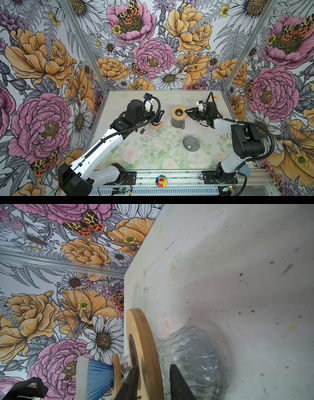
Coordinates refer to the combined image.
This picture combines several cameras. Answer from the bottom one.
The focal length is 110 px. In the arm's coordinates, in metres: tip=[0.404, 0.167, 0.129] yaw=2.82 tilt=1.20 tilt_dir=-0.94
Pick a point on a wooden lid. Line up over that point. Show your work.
Wooden lid: pixel (144, 339)
Going straight down, the gripper lands at: (232, 352)
Gap right in the picture ≈ 0.006 m, after correcting for the viewing angle (in raw pixels, the point is left of the landing spot)
Gap up in the picture ≈ 0.026 m
Picture right, in the arm's axes = (cos(yaw), sin(yaw)) = (cos(2.82), sin(2.82)) = (-0.949, 0.316)
Picture up, in the arm's axes = (-sin(yaw), cos(yaw)) = (-0.316, -0.949)
Move = gap right × picture right + gap up × picture up = 0.006 × (-0.949, 0.316) + 0.026 × (-0.316, -0.949) = (-0.014, -0.023) m
Target = tip + move = (0.404, 0.167) + (-0.014, -0.023) = (0.390, 0.144) m
Length of the move = √((-0.014)² + (-0.023)²) = 0.027 m
Already lined up (within 0.02 m)? 0.027 ≥ 0.02, so no
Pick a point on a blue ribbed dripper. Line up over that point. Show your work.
Blue ribbed dripper: pixel (100, 375)
Going straight down, the gripper lands at: (232, 352)
Gap right in the picture ≈ -0.194 m
Gap up in the picture ≈ -0.074 m
Picture right, in the arm's axes = (cos(yaw), sin(yaw)) = (cos(2.82), sin(2.82)) = (-0.949, 0.316)
Picture up, in the arm's axes = (-sin(yaw), cos(yaw)) = (-0.316, -0.949)
Move = gap right × picture right + gap up × picture up = -0.194 × (-0.949, 0.316) + (-0.074) × (-0.316, -0.949) = (0.207, 0.009) m
Target = tip + move = (0.404, 0.167) + (0.207, 0.009) = (0.611, 0.176) m
Length of the move = √(0.207² + 0.009²) = 0.207 m
Already lined up (within 0.02 m)? 0.207 ≥ 0.02, so no
